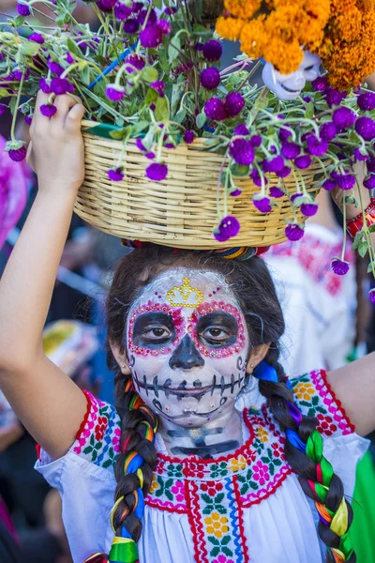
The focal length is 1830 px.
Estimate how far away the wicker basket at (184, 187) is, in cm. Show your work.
Opposite edges: (83, 150), (318, 192)
True span ≈ 20.7 cm
Span in pixels = sqrt((318 - 83)^2 + (192 - 150)^2) = 239 px
Distance from the camera = focal length * true span / span in pixels = 1830 * 20.7 / 239 = 158.5 cm
